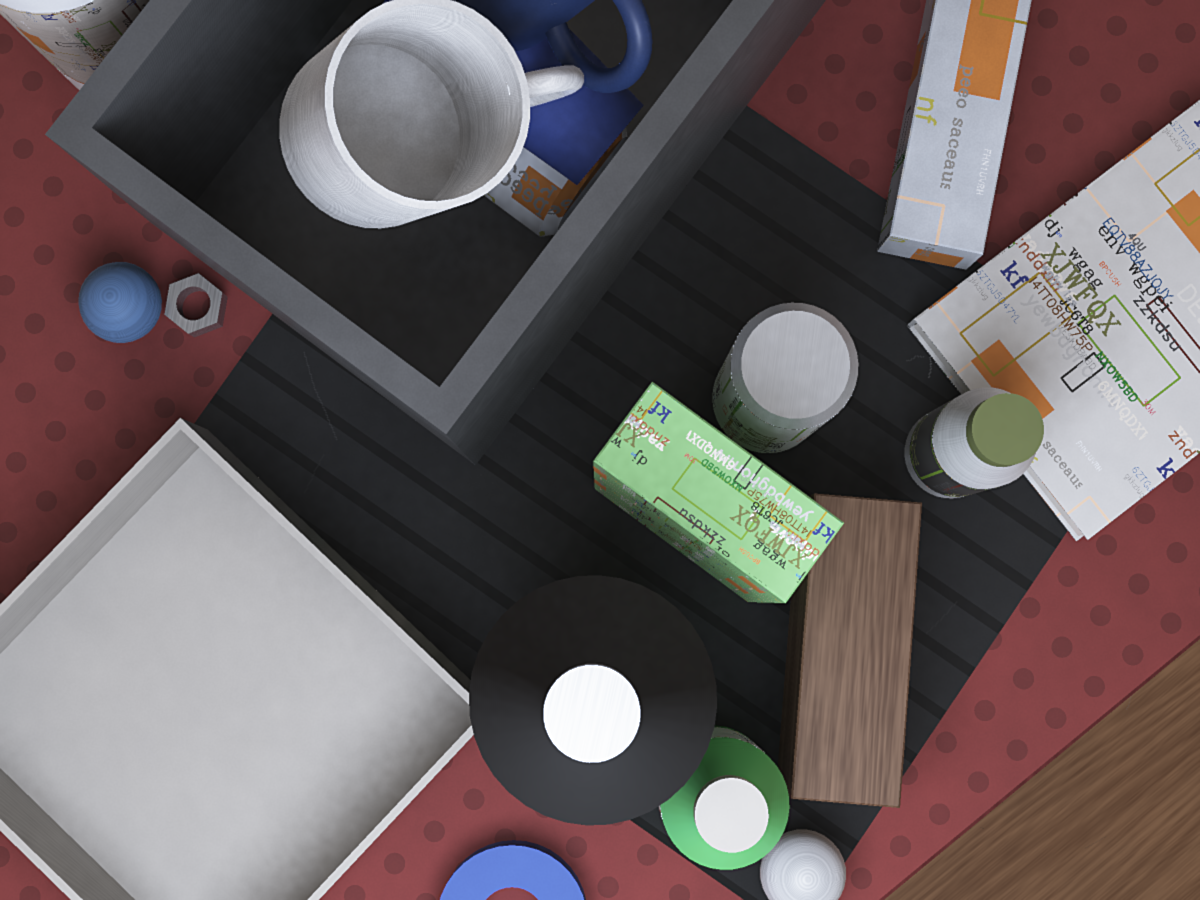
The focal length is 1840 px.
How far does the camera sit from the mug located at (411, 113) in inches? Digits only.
30.7

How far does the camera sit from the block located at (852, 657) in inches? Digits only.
32.1

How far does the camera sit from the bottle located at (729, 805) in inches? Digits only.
29.6

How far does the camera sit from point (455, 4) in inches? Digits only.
27.3

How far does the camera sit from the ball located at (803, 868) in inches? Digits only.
33.0

